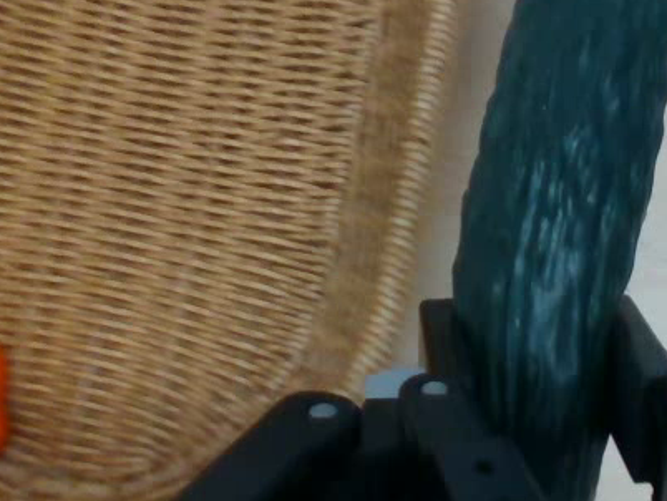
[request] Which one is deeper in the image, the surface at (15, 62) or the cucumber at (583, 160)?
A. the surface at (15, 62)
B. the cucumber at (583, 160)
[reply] A.
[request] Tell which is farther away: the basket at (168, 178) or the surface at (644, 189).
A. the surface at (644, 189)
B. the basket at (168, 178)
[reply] B.
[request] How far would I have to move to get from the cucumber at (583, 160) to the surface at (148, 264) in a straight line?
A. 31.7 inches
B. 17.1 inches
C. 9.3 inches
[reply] C.
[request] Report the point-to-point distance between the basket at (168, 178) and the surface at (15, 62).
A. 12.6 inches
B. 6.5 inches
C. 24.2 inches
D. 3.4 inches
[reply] D.
